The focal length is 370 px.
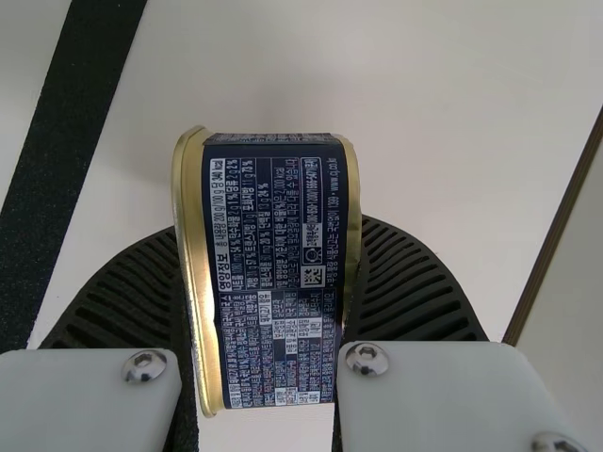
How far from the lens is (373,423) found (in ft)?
0.17

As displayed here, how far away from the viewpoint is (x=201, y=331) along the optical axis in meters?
0.10

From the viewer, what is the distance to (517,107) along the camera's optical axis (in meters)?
0.23

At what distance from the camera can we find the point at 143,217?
0.17 meters

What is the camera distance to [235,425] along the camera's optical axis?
0.20 metres

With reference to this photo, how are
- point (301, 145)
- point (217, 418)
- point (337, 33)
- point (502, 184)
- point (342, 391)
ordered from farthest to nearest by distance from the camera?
point (502, 184)
point (217, 418)
point (337, 33)
point (301, 145)
point (342, 391)

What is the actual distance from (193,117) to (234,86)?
24mm

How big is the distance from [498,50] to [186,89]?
18.0 cm

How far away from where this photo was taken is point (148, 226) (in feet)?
0.56

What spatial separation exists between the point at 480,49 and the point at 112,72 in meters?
0.19

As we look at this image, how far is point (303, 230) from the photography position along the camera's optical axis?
9.4 cm

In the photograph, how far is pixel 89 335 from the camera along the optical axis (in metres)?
0.07

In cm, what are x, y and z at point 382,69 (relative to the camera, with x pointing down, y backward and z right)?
(-8.2, -19.2, 4.2)

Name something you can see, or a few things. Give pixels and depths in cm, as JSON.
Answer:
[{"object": "can", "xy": [273, 273], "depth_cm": 9.7}, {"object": "strip", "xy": [66, 141], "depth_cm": 15.1}]

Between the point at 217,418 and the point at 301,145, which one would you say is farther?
the point at 217,418

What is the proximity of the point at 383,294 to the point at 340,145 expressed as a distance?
1.52 inches

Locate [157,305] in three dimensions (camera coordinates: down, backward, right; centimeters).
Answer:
(1.8, -8.5, -3.3)

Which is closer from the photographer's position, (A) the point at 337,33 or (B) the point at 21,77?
(B) the point at 21,77
